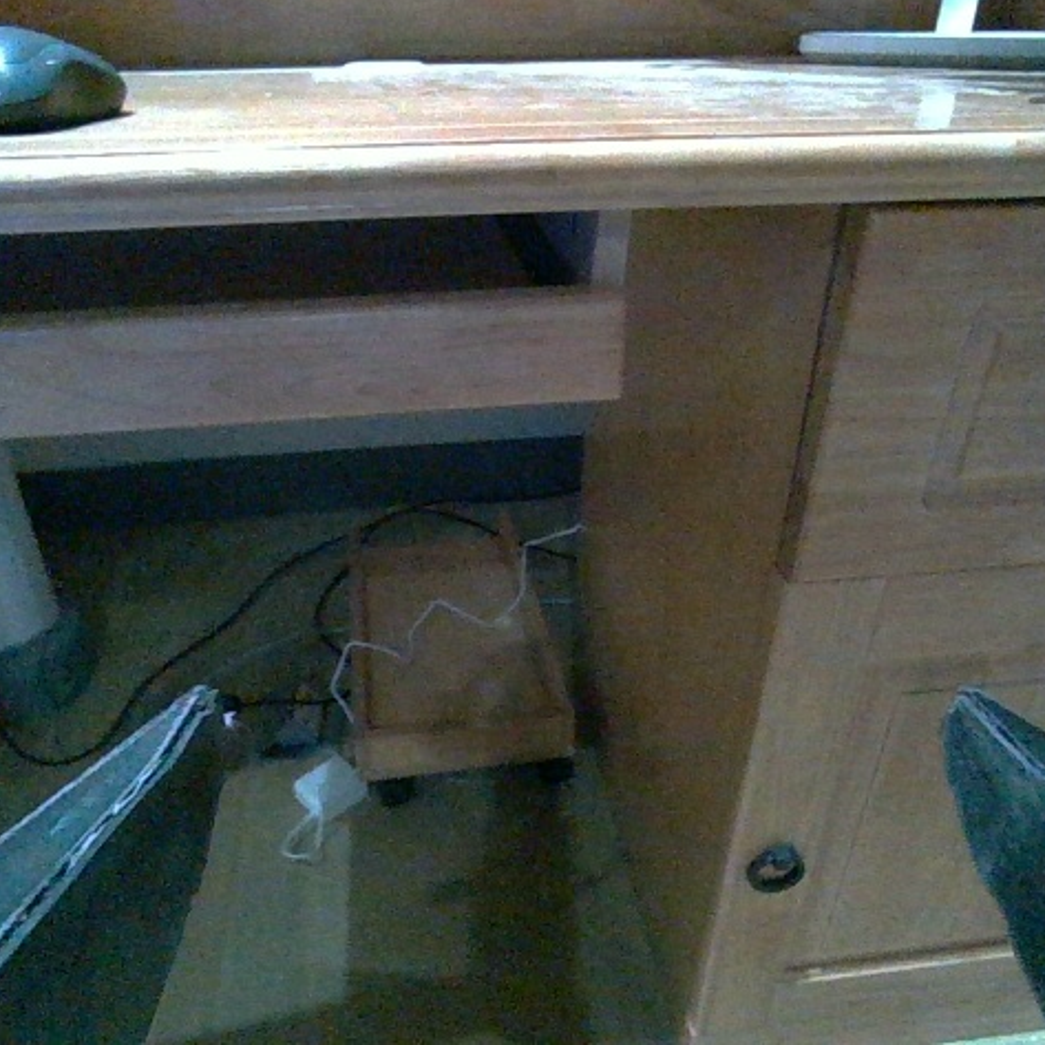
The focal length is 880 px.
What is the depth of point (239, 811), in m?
1.03
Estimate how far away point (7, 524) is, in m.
1.09
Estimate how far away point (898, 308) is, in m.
0.40
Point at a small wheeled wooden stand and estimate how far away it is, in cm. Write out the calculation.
Position in the image: (454, 672)
Edge pixels: (350, 657), (548, 632)
Span in pixels = √((548 − 350)² + (657 − 632)²) = 200 px
Real span ≈ 25.2 cm
Depth = focal length × real span ÷ span in pixels = 880 × 25.2 ÷ 200 = 110.9 cm
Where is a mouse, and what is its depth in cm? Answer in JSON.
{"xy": [25, 80], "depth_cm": 37.7}
